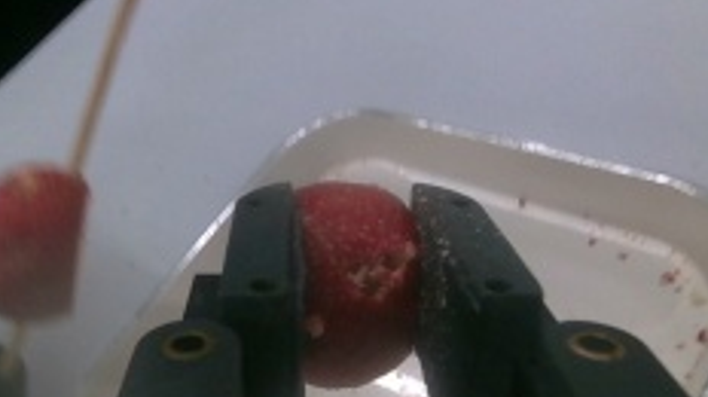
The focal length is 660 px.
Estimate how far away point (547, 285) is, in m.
0.17
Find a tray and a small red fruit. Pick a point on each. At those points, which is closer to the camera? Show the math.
Tray: at (636, 251), depth ≈ 16.5 cm
Small red fruit: at (358, 221), depth ≈ 9.4 cm
Compare the depths: 9.4 < 16.5
Answer: small red fruit
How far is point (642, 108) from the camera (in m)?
0.20
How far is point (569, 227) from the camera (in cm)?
17.9
